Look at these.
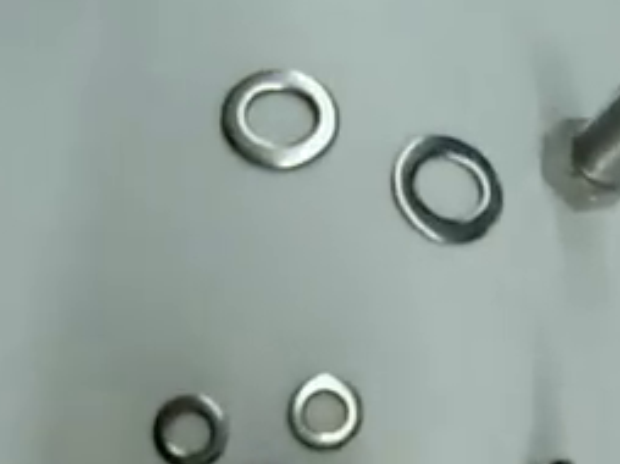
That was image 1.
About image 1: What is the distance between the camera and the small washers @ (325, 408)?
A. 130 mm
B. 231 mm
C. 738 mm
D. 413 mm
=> A. 130 mm
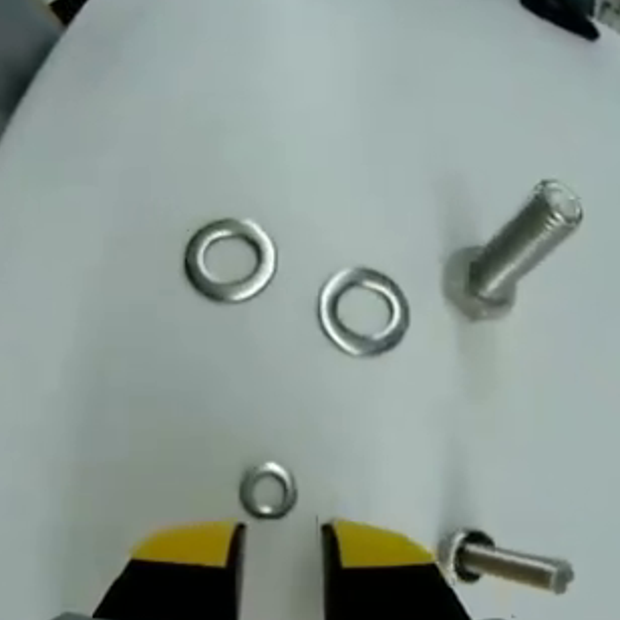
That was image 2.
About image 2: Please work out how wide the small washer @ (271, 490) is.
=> 19 mm.
